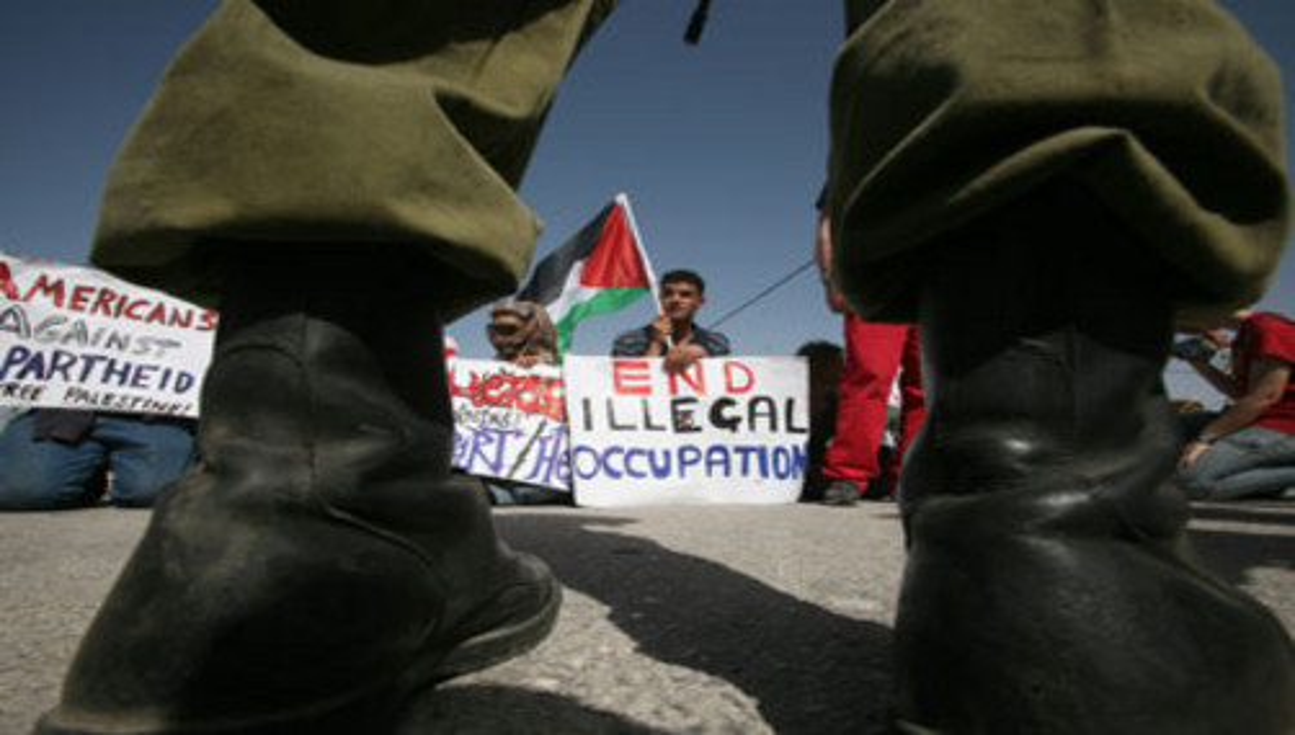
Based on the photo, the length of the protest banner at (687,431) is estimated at 86 centimeters.
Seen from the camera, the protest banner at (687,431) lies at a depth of 293 centimeters.
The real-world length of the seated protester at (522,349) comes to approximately 80 centimeters.
